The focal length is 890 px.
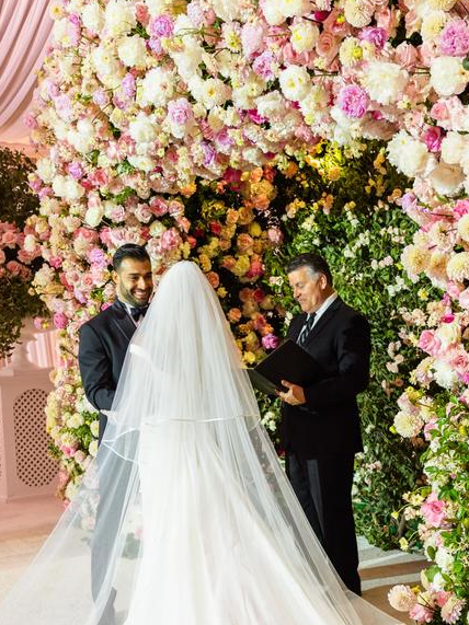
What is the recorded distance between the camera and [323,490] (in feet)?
12.2

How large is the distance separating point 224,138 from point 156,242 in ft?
3.47

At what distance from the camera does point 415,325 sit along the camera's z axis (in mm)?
4593

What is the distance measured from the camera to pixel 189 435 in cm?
287

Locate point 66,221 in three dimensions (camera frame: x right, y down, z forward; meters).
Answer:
(-0.87, -0.47, 4.70)

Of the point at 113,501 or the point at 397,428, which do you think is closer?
the point at 113,501

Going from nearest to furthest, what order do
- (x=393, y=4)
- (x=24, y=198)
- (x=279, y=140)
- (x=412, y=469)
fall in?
(x=393, y=4), (x=279, y=140), (x=412, y=469), (x=24, y=198)

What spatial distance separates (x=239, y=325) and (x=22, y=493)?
2.90 metres

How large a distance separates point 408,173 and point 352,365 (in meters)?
1.22

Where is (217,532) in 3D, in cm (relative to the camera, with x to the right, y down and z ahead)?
(-5, 69, 275)

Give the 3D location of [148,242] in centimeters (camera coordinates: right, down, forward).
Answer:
(-43, -35, 455)

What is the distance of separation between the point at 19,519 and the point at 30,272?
1.74 meters

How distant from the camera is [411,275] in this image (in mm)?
2812

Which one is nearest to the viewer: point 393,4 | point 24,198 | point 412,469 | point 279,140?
point 393,4

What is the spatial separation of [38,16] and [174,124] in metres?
3.62

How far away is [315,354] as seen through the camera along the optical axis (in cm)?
377

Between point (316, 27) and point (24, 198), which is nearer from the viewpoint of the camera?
point (316, 27)

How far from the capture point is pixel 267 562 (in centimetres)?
272

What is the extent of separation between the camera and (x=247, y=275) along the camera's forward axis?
16.4 ft

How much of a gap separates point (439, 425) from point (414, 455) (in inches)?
83.5

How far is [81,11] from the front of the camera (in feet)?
13.6

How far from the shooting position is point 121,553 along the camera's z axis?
292 centimetres

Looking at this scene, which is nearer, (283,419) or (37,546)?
(283,419)
